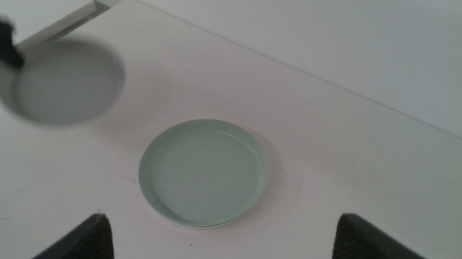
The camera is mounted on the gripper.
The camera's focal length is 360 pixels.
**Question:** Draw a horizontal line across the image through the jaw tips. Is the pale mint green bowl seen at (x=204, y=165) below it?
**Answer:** No

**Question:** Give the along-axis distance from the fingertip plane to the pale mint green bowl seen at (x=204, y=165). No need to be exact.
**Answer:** Approx. 40 centimeters

